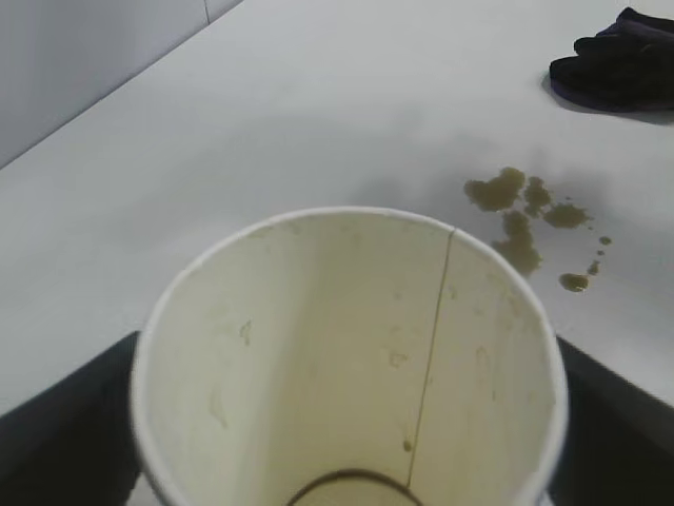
Input: The surface at (561, 362) — depth?
Output: ~9.6 centimeters
Input: What is the distance between the camera and the surface at (528, 92)?
Output: ~41.2 centimeters
Input: How much greater is the camera distance to the surface at (452, 69) than to the surface at (184, 202)?
Output: ~9.7 centimeters
Input: Estimate the distance from the camera to the surface at (202, 42).
Output: ~45.9 centimeters
Input: How far does the camera sit from the surface at (98, 450)?
Output: ~9.2 centimeters
